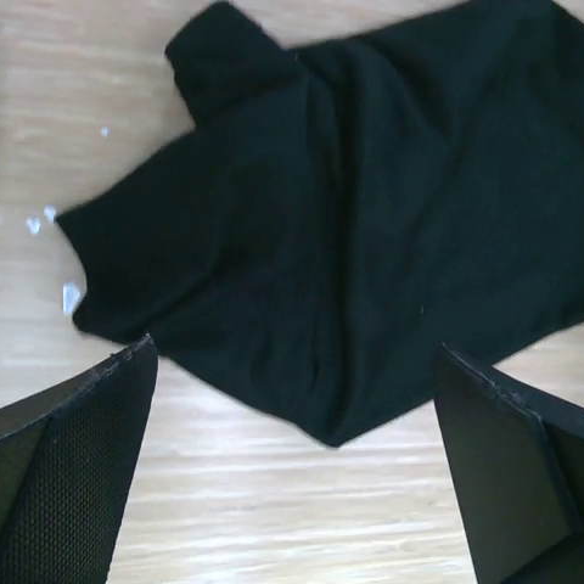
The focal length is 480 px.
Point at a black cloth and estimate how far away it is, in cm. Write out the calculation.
Position in the image: (467, 175)
Opposite edges: (376, 30), (379, 424)
Apparent size = √((379 - 376)² + (424 - 30)²) = 394 px
True size ≈ 23.4 cm
Depth = focal length · true size / apparent size = 480 · 23.4 / 394 = 28.5 cm
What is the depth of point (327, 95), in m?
0.26
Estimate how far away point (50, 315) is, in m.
0.26
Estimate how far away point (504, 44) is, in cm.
27.4
